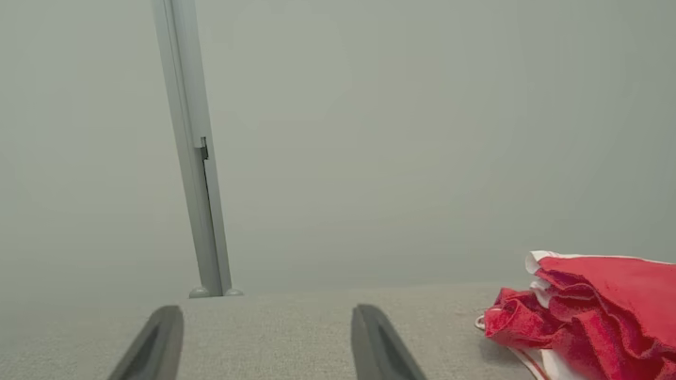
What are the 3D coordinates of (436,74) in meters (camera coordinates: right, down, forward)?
(0.136, -0.162, 0.746)

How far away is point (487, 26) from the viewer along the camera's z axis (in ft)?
2.422

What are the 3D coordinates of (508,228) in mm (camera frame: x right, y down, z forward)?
(271, 65, 808)

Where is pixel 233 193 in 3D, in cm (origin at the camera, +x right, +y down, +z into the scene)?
(-17.3, 0.4, 75.7)

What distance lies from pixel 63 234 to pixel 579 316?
0.779 meters

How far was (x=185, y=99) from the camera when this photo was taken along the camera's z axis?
0.734 m

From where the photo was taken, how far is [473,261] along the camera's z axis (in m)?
0.816

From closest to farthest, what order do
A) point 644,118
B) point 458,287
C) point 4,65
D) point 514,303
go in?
point 514,303 → point 458,287 → point 4,65 → point 644,118

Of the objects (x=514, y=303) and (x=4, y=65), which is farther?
(x=4, y=65)

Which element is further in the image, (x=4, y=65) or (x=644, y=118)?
(x=644, y=118)

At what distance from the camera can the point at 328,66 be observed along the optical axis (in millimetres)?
730

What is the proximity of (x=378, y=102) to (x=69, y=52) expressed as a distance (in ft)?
1.564

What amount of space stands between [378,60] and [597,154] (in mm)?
363

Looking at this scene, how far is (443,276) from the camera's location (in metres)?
0.818

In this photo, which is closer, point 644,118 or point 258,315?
point 258,315

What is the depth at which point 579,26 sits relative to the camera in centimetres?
74.9

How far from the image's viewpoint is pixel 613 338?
0.275 meters

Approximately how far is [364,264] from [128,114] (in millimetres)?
460

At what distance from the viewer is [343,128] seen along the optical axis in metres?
0.750

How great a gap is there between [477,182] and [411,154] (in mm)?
115

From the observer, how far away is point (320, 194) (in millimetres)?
770

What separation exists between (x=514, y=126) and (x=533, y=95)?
0.048 meters

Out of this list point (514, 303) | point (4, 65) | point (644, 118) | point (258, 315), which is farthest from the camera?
point (644, 118)
